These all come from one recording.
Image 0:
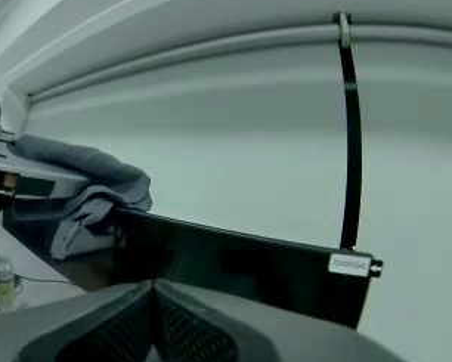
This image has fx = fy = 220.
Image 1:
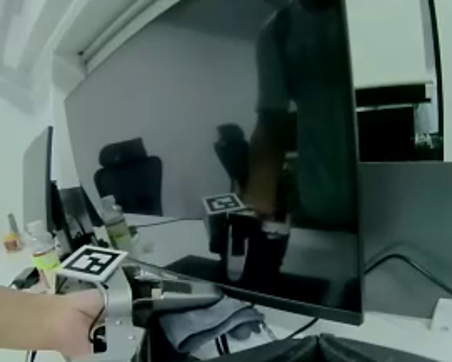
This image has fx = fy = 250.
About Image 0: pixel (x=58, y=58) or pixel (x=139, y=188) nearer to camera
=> pixel (x=139, y=188)
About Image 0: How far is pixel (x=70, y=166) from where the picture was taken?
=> 7.1 in
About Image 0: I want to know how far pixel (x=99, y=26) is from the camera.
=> 24.1 in
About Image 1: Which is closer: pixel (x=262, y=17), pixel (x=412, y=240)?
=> pixel (x=262, y=17)
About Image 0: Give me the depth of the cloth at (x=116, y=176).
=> 8.4 in
